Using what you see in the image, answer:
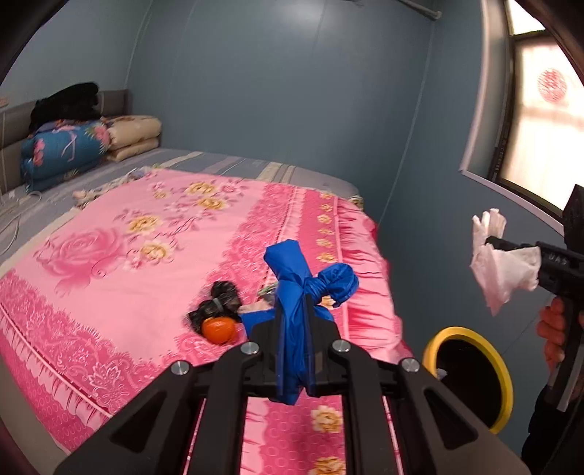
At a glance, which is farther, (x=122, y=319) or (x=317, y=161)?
(x=317, y=161)

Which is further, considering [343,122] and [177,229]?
[343,122]

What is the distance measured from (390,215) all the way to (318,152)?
735 millimetres

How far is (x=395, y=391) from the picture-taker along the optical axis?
0.202ft

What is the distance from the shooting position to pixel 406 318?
3.296 ft

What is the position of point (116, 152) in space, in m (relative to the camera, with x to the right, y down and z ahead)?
(-1.279, -0.701, 1.148)

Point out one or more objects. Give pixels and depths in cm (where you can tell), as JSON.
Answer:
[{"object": "black plastic bag", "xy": [219, 303], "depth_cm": 39.4}, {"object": "pink floral bedspread", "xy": [120, 263], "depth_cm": 44.3}, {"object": "knotted blue plastic bag", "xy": [310, 281], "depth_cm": 13.4}, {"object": "window", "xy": [540, 121]}, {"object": "yellow-rimmed trash bin", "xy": [471, 369]}]

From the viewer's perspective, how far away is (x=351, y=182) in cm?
168.8

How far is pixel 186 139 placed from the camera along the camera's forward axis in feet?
5.463

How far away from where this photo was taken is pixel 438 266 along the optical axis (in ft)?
2.792

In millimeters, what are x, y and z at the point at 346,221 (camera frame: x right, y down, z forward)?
(209, -103, 851)

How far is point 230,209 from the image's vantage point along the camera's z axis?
2.542 ft

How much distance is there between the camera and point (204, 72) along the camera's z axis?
1.347m

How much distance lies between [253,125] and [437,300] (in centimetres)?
169.5

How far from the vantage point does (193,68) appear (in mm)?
1325

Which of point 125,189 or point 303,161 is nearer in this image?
point 125,189

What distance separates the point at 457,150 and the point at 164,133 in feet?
7.376

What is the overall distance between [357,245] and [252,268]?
0.361m
